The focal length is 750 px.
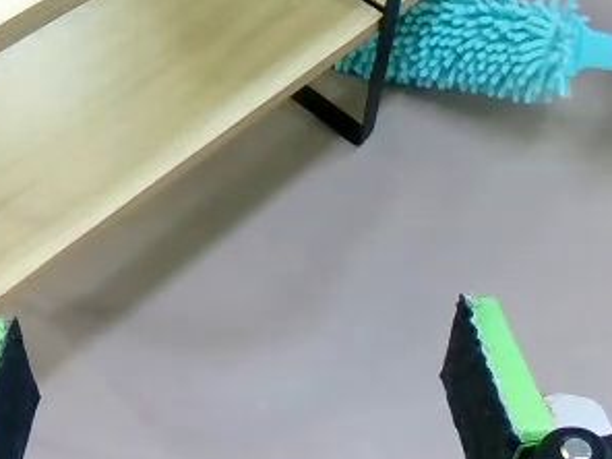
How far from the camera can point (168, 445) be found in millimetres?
541

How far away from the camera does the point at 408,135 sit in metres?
0.712

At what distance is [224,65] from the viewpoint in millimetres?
525

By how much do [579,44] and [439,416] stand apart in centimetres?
34.6

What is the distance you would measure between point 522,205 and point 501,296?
0.322 ft

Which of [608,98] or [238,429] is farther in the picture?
[608,98]

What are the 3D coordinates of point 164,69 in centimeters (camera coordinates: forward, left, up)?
(51.8, 10.0, 11.3)

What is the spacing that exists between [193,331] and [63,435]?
13.2cm

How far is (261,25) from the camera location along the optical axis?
1.799ft

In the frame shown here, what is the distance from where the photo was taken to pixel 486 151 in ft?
2.321

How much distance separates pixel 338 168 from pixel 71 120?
273 mm

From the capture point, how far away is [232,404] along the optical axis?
0.562 metres

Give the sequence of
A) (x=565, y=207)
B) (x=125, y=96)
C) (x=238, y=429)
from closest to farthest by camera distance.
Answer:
(x=125, y=96) → (x=238, y=429) → (x=565, y=207)

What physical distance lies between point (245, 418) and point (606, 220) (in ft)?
1.252

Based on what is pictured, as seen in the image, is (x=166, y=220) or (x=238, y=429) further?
(x=166, y=220)

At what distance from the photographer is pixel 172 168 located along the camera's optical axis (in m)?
0.475

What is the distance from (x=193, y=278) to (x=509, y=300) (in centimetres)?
26.8

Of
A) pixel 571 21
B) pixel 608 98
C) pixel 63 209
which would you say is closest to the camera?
pixel 63 209

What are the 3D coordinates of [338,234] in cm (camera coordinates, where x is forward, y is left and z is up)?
(64.8, -2.8, -0.5)

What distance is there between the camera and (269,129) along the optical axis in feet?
2.313

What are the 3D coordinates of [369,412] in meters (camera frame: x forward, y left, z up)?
(0.568, -0.050, -0.141)

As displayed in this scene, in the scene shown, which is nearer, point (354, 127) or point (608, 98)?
point (354, 127)

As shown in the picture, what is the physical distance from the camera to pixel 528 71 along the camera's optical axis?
2.138 ft
